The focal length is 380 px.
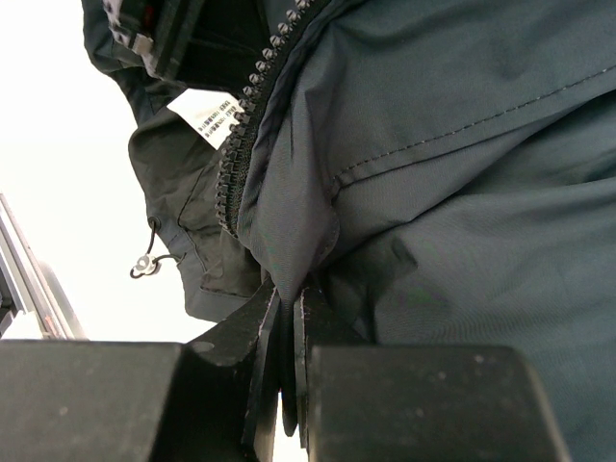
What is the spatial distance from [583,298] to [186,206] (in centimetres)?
22.3

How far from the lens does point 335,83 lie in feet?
0.442

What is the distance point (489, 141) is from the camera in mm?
132

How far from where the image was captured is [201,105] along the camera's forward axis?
0.885 ft

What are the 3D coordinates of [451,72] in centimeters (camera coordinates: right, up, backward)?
(5.1, 5.9, -13.4)

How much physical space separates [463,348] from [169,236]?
0.262 meters

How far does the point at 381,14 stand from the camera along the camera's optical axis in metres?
0.134

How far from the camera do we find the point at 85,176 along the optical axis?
0.372m

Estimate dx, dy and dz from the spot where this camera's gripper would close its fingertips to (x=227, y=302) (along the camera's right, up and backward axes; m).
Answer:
(-0.037, -0.019, -0.054)

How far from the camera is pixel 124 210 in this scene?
1.052 ft

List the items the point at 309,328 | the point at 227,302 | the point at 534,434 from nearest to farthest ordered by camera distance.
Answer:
1. the point at 534,434
2. the point at 309,328
3. the point at 227,302

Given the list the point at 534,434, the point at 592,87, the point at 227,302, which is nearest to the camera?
the point at 534,434

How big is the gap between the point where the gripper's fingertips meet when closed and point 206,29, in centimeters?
12.6

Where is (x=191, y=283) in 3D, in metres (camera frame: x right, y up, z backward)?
(-0.074, -0.030, -0.239)

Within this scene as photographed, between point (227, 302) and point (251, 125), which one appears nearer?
point (251, 125)

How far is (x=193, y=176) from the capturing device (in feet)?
0.870

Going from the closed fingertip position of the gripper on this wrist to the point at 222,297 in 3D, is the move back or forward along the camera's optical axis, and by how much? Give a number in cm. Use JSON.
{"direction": "forward", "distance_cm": 5.6}

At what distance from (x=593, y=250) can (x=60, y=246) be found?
40.8 centimetres

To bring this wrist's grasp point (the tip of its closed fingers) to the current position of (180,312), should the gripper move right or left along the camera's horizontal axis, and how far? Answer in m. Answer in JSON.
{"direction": "left", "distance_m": 0.080}

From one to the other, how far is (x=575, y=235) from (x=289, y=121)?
0.363 ft

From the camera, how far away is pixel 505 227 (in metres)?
0.136

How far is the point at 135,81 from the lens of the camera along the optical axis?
29.5cm

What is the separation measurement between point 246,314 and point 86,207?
12.80 inches

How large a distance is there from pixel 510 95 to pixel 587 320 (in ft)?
0.272

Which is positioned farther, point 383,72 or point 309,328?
point 383,72

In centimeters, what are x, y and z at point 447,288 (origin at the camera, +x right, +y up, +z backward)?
(5.1, -1.9, -13.7)

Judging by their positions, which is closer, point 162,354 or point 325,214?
point 162,354
